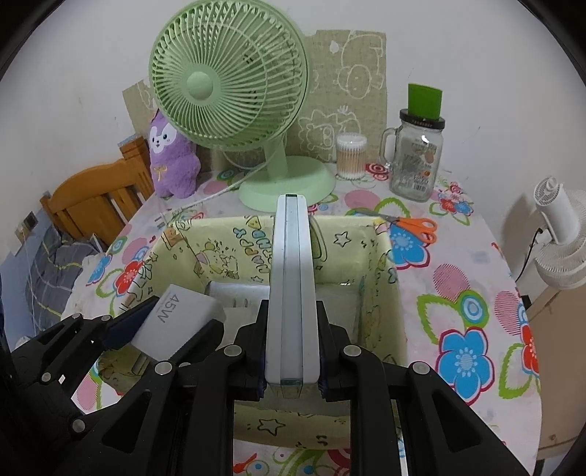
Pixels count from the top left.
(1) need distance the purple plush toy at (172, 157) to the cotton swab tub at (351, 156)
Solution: About 0.340 m.
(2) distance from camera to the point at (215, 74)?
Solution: About 0.165 m.
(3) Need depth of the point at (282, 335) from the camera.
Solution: About 0.082 m.
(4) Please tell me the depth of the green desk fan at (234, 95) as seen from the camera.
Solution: About 0.186 m.
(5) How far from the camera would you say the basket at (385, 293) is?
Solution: About 0.129 m.
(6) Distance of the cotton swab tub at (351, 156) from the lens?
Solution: About 0.356 m.
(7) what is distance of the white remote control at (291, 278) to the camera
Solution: About 0.102 m.
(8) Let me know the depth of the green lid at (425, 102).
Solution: About 0.216 m.
